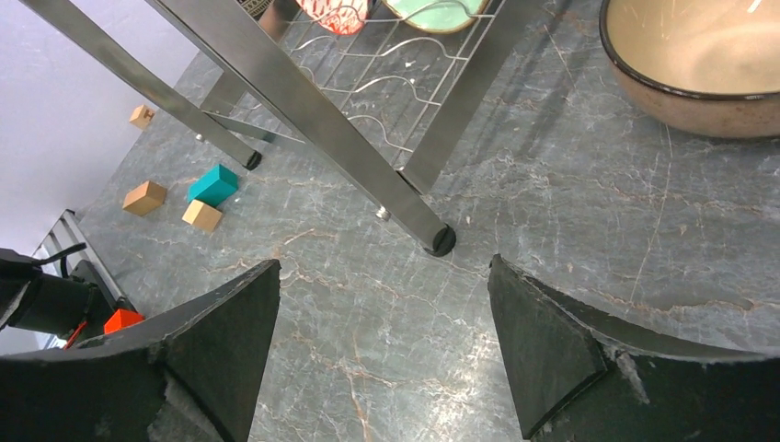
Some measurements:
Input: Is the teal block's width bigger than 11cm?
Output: no
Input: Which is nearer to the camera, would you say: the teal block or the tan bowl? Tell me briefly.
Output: It looks like the tan bowl is nearer.
